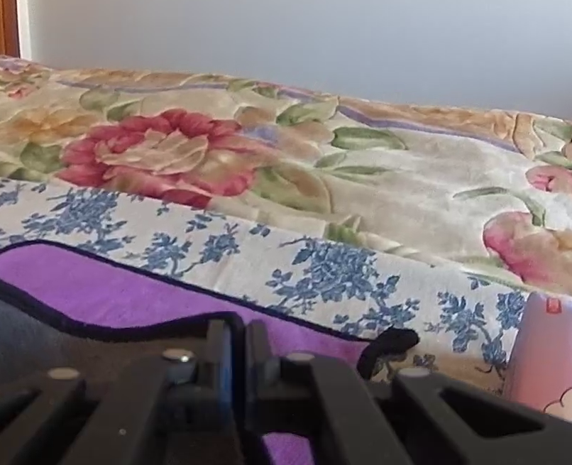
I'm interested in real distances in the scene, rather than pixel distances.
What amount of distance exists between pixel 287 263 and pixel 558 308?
0.646ft

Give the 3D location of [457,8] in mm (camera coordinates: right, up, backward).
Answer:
(488, 613, -1315)

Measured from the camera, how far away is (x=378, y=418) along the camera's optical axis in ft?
0.244

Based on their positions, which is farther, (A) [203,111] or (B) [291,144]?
(A) [203,111]

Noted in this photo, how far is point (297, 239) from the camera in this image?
0.403 metres

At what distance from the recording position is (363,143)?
0.664 metres

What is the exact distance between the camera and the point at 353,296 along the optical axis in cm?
36.0

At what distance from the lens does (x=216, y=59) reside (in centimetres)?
160.5

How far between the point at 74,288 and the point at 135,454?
0.970ft

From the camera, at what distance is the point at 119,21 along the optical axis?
1636mm

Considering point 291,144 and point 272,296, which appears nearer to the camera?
point 272,296

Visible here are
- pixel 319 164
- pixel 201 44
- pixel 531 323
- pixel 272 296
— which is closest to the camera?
pixel 531 323

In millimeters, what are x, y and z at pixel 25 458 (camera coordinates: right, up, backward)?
(-34, -30, -59)

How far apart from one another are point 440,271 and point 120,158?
0.398 m

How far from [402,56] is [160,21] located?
0.788 meters

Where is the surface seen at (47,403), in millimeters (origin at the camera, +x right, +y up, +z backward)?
(-36, -27, -72)

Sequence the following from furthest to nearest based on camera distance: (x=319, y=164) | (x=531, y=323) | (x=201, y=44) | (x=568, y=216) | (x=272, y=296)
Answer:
(x=201, y=44), (x=319, y=164), (x=568, y=216), (x=272, y=296), (x=531, y=323)

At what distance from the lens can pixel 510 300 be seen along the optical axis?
35.4cm

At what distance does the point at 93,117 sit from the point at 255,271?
0.462 metres

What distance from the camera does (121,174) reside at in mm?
546

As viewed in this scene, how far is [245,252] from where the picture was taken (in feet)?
1.297

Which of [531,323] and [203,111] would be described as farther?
[203,111]

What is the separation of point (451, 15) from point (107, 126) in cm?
106.5
